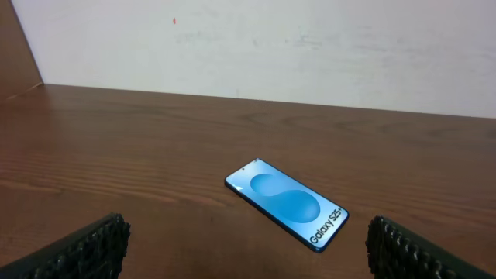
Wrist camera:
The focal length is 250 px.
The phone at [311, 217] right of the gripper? Yes.
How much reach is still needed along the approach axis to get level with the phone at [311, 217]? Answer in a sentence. In the pointing direction, the distance still to close between the jaws and the phone at [311, 217] is 161 millimeters.
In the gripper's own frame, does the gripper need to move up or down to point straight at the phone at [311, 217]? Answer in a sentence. In gripper coordinates, the vertical direction toward the phone at [311, 217] is down.
